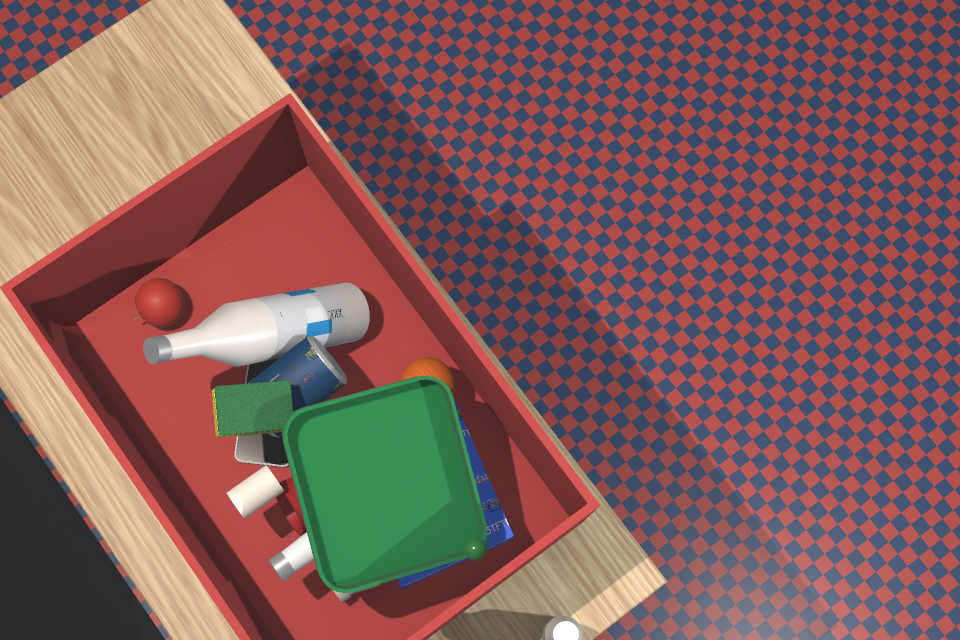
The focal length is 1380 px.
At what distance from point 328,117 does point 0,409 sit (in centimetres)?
86.0

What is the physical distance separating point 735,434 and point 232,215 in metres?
1.252

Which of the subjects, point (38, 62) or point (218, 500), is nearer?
point (218, 500)

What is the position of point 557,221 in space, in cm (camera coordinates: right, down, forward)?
(15.6, -19.8, 278.1)

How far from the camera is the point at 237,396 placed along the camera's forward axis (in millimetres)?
1567

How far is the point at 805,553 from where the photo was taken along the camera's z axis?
2.638m

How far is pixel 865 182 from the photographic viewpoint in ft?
9.217

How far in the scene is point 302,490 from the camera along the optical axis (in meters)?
1.575

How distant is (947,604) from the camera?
8.595 feet

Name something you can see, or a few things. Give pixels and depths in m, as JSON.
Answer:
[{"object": "bottle", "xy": [268, 326], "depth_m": 1.617}, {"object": "sponge", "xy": [251, 408], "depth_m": 1.569}]

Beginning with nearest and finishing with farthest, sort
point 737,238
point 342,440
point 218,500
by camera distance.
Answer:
1. point 342,440
2. point 218,500
3. point 737,238

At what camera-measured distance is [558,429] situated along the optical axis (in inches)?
105.71

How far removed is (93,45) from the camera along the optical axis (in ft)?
6.144

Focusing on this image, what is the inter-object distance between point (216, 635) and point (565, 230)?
4.315ft

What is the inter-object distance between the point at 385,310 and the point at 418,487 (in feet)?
0.934

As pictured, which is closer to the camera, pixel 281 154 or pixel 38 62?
pixel 281 154

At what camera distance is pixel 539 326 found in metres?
2.731

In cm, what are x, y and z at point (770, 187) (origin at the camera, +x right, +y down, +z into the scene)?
(58.9, -26.9, 280.4)
